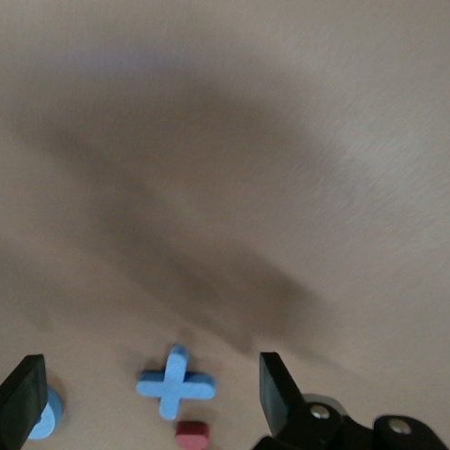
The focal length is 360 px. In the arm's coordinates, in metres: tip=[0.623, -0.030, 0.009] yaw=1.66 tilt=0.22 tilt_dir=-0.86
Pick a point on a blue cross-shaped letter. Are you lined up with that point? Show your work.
Blue cross-shaped letter: at (176, 382)
Spot straight below the gripper: (160, 341)
Offset right in the image ≈ 0.009 m
Offset up in the image ≈ -0.018 m
Image right, in the arm's axes = (cos(yaw), sin(yaw)) = (cos(1.66), sin(1.66)) = (-0.089, 0.996)
Image up, in the arm's axes = (-sin(yaw), cos(yaw)) = (-0.996, -0.089)
Move = offset right × image right + offset up × image up = 0.009 × (-0.089, 0.996) + (-0.018) × (-0.996, -0.089) = (0.017, 0.011) m
Target = tip + move = (0.623, -0.030) + (0.017, 0.011) = (0.640, -0.019) m
Distance to move = √(0.017² + 0.011²) = 0.02025 m
Lined up (within 0.02 m)? 0.02025 ≥ 0.02, so no
